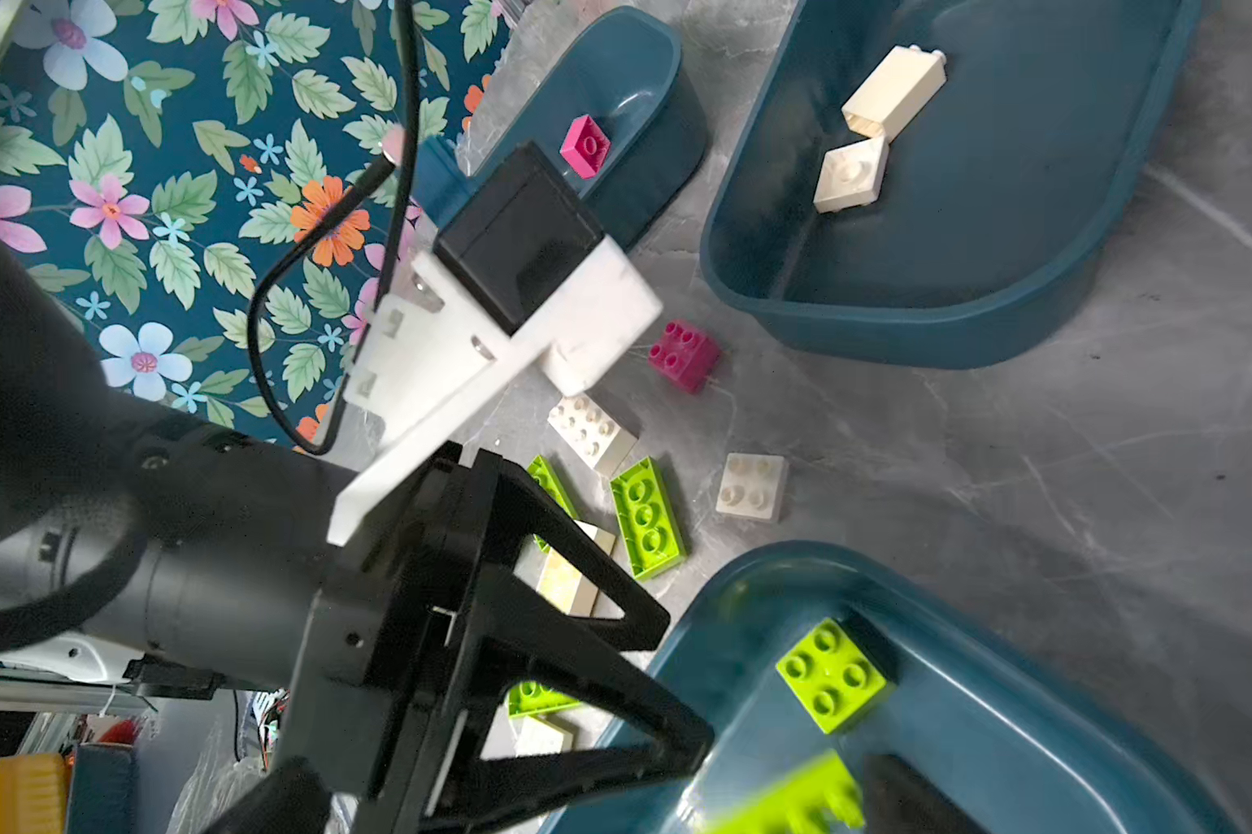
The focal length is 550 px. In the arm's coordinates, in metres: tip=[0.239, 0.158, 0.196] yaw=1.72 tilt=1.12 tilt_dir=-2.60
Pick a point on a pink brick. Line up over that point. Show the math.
Pink brick: pixel (683, 354)
Going straight down, the gripper lands at: (829, 789)
Error right in the image ≈ -0.040 m
Error up in the image ≈ 0.216 m
Image right, in the arm's axes = (cos(yaw), sin(yaw)) = (cos(1.72), sin(1.72)) = (-0.149, 0.989)
Image up, in the arm's axes = (-sin(yaw), cos(yaw)) = (-0.989, -0.149)
Move = error right * image right + error up * image up = -0.040 * (-0.149, 0.989) + 0.216 * (-0.989, -0.149) = (-0.208, -0.072) m
Target = tip + move = (0.239, 0.158) + (-0.208, -0.072) = (0.031, 0.086) m
Length of the move = sqrt((-0.208)^2 + (-0.072)^2) = 0.220 m
Lined up to begin with (within 0.02 m)? 0.220 >= 0.02, so no
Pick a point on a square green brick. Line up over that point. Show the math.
Square green brick: pixel (835, 682)
Going straight down, the gripper lands at: (829, 789)
Error right in the image ≈ 0.006 m
Error up in the image ≈ 0.035 m
Image right, in the arm's axes = (cos(yaw), sin(yaw)) = (cos(1.72), sin(1.72)) = (-0.149, 0.989)
Image up, in the arm's axes = (-sin(yaw), cos(yaw)) = (-0.989, -0.149)
Move = error right * image right + error up * image up = 0.006 * (-0.149, 0.989) + 0.035 * (-0.989, -0.149) = (-0.036, 0.001) m
Target = tip + move = (0.239, 0.158) + (-0.036, 0.001) = (0.203, 0.159) m
Length of the move = sqrt((-0.036)^2 + 0.001^2) = 0.036 m
Lined up to begin with (within 0.02 m)? 0.036 >= 0.02, so no
